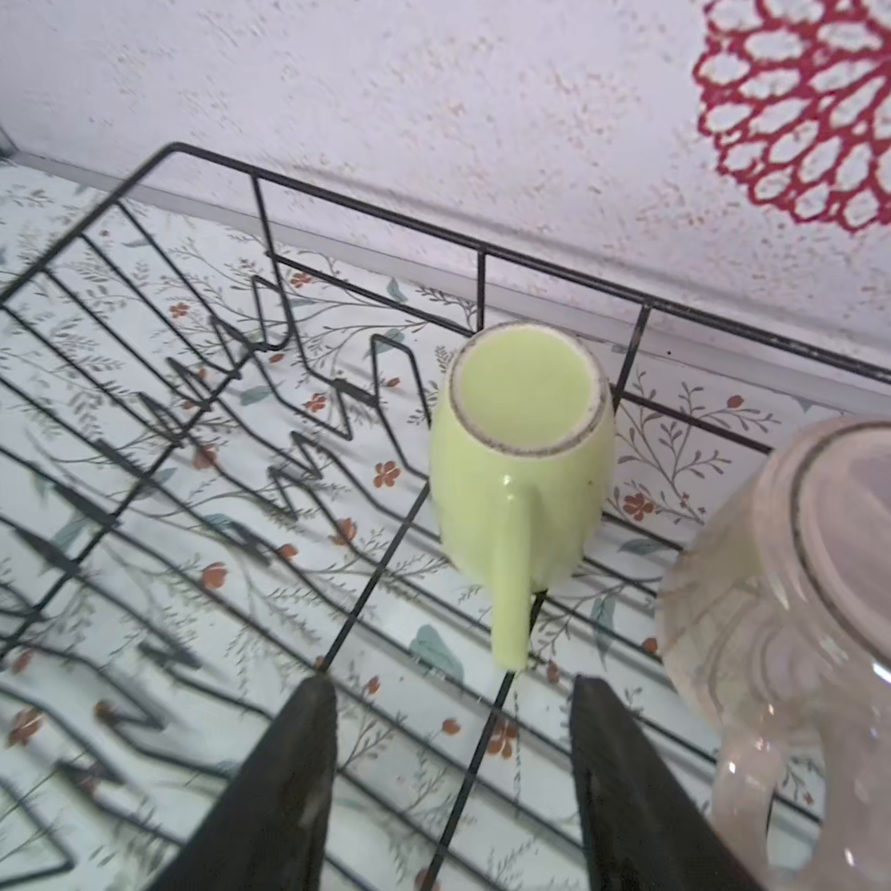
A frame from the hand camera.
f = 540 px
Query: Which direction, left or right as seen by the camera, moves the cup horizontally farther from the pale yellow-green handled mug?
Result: right
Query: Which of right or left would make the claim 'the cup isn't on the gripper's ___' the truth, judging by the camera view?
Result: left
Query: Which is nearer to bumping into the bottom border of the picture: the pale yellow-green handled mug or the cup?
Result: the cup
